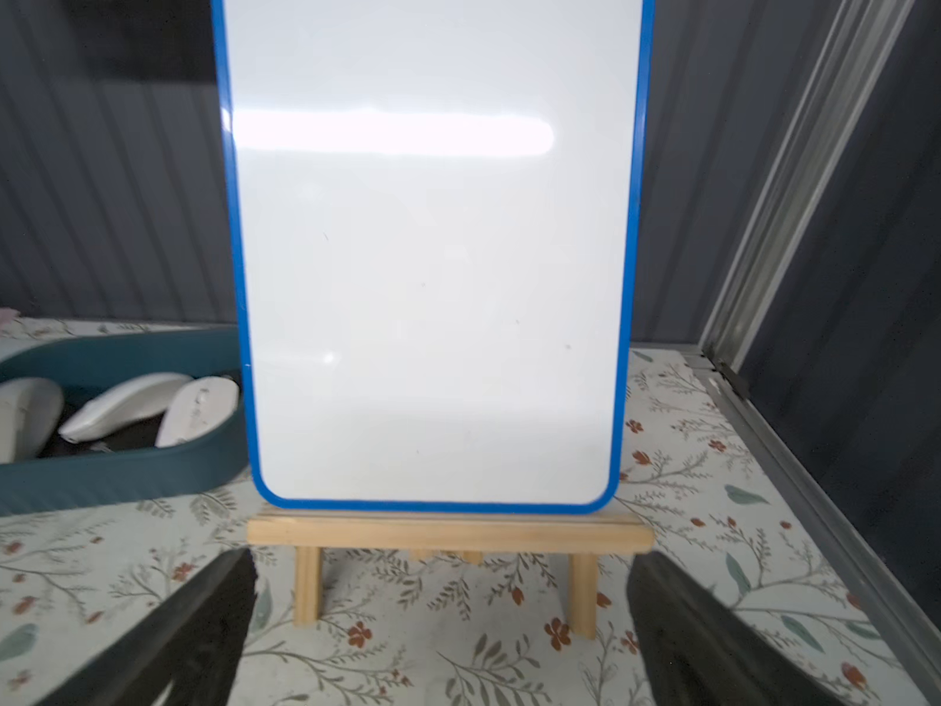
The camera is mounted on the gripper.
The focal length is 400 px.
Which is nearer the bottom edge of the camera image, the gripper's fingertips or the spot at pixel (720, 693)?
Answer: The spot at pixel (720, 693) is closer to the bottom edge than the gripper's fingertips.
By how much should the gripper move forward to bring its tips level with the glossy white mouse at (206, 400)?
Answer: Around 23.3cm to go.
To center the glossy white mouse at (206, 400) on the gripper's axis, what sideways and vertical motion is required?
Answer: Go 21.7cm to the left and 11.2cm down.
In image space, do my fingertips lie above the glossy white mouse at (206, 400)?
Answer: No.
